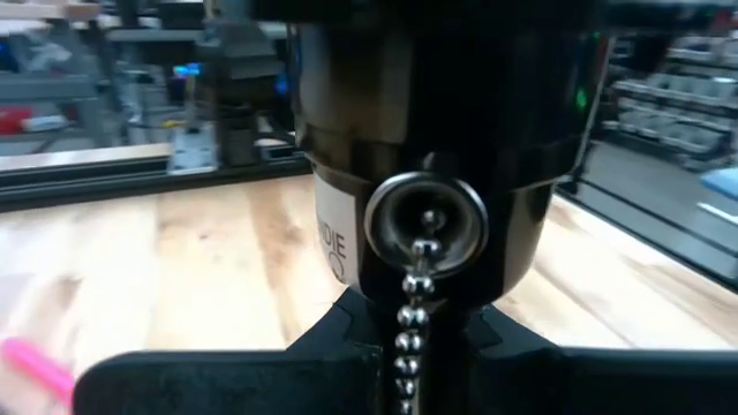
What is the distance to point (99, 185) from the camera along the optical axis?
35.0 centimetres

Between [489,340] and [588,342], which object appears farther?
[588,342]

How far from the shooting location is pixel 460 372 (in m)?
0.064

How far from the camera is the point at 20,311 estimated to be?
22.8 centimetres

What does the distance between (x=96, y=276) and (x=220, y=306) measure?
0.319 feet

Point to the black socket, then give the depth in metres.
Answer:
[396, 212], 0.059 metres

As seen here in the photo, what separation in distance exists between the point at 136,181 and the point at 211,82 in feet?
0.397

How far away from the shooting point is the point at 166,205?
334 mm

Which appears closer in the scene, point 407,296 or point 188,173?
point 407,296

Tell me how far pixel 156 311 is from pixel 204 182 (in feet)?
0.554

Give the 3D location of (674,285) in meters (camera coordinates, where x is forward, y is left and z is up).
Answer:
(0.278, -0.227, -0.057)

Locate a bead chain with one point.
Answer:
[411, 317]

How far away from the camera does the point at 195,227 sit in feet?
1.013

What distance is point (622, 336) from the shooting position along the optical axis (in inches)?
9.26

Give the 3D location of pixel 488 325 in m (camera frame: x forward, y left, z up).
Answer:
(0.065, -0.020, -0.020)

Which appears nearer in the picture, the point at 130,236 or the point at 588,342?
the point at 588,342

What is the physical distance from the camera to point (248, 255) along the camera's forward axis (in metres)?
0.284

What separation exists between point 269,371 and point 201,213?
0.324 metres

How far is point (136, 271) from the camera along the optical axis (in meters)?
0.263
